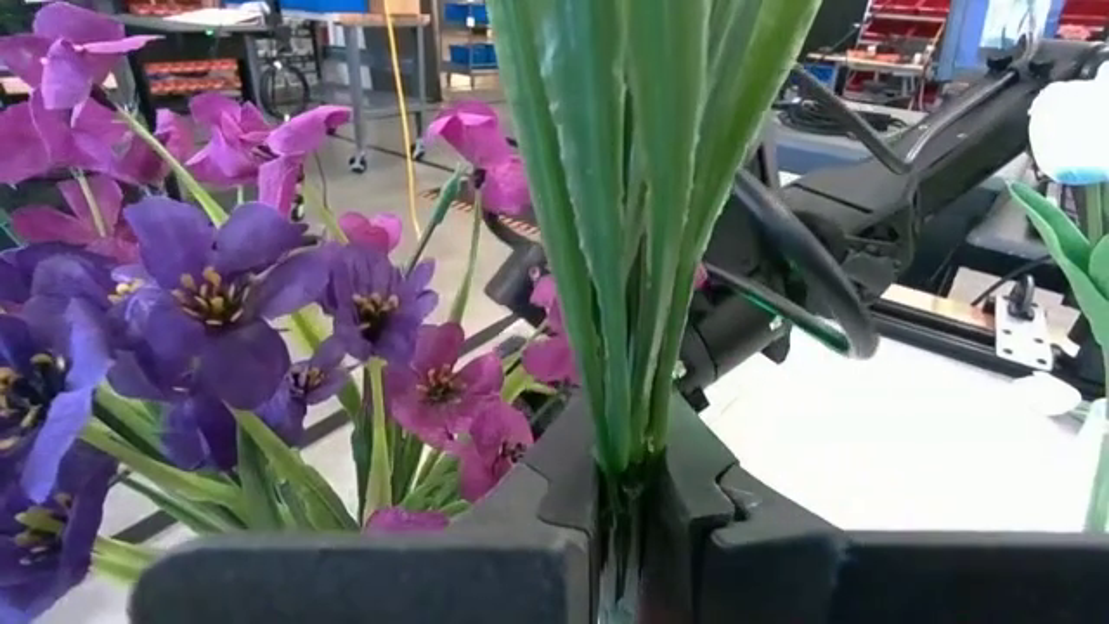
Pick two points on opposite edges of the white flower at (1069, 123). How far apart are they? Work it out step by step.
Actual span: about 4.5 cm
Edges: (1069, 82), (1069, 184)
Apparent span = 184 - 82 = 102 px
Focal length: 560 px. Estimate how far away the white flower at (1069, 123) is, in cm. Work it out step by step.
Distance = focal length * actual span / apparent span = 560 * 4.5 / 102 = 24.7 cm
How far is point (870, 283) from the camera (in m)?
0.286
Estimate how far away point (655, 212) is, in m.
0.069
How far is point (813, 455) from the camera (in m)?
0.481
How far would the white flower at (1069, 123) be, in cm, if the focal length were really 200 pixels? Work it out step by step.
Distance = focal length * actual span / apparent span = 200 * 4.5 / 102 = 8.8 cm
